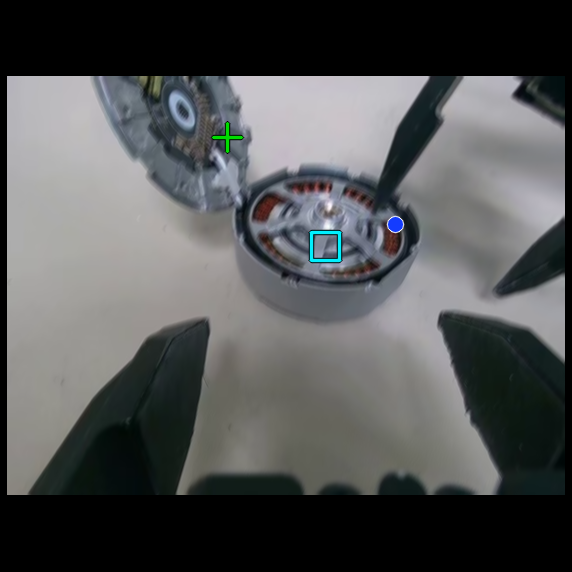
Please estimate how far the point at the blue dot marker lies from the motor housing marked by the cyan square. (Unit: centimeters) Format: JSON {"estimate_cm": 4.1}
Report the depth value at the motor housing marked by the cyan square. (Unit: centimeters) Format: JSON {"estimate_cm": 15.2}
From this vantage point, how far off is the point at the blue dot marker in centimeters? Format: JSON {"estimate_cm": 16.8}
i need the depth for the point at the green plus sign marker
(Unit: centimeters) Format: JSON {"estimate_cm": 16.1}
